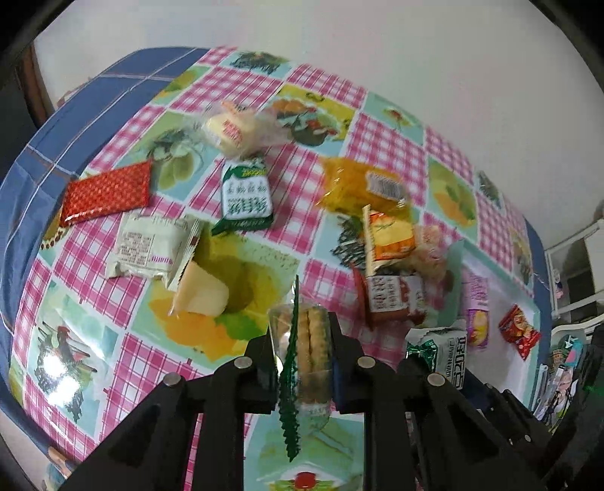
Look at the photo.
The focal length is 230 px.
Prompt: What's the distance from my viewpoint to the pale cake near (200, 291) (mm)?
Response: 145 mm

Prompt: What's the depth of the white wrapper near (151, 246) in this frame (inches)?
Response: 6.1 in

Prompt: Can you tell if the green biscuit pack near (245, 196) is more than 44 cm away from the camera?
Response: no

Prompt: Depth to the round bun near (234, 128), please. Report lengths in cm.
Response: 17.5 cm

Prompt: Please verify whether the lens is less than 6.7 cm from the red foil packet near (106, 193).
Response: no

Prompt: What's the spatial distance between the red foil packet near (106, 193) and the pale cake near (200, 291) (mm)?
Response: 155 mm

